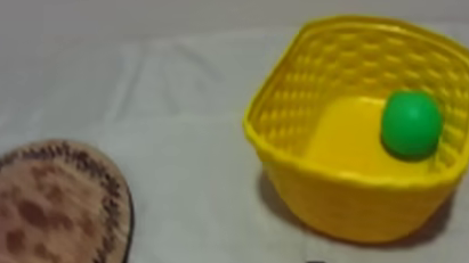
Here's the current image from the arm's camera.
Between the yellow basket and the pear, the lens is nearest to the yellow basket.
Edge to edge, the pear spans 6.0 centimeters.
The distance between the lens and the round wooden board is 43.1 centimeters.
